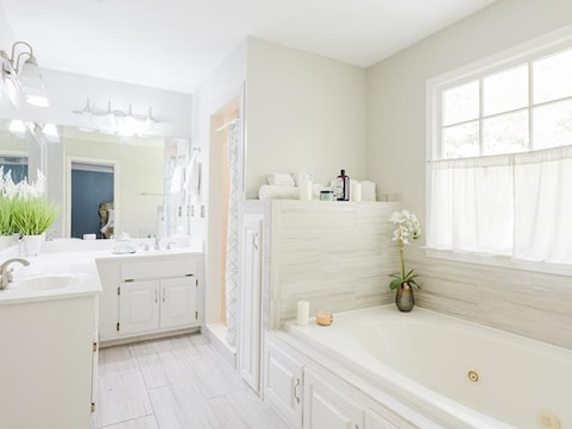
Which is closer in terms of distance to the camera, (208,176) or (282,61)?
(282,61)

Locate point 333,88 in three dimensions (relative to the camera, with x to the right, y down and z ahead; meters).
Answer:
(0.43, -1.13, 2.94)

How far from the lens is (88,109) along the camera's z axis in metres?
3.37

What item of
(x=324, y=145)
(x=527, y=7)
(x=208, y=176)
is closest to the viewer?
(x=527, y=7)

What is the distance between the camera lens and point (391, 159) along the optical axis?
285cm

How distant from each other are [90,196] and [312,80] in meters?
2.49

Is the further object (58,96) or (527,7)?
(58,96)

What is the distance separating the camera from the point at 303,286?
7.86 ft

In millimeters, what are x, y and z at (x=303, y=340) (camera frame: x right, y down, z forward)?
(111, 775, 2107)

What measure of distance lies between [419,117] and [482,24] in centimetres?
70

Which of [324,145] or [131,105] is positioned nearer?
[324,145]

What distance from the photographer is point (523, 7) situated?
1.94 meters

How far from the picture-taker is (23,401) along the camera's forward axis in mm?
1716

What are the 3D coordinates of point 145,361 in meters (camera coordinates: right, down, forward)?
(-1.20, 1.25, 2.92)

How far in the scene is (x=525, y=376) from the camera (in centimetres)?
184

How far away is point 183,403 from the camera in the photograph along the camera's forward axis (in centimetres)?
233

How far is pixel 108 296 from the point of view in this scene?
311 cm

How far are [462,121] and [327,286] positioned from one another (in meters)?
1.53

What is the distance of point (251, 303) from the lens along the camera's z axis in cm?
254

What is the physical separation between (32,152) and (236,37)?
2.05 metres

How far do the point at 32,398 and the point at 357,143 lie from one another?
9.34 ft

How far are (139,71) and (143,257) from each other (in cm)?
182

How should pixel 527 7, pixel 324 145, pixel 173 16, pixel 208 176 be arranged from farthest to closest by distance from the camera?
pixel 208 176
pixel 324 145
pixel 173 16
pixel 527 7
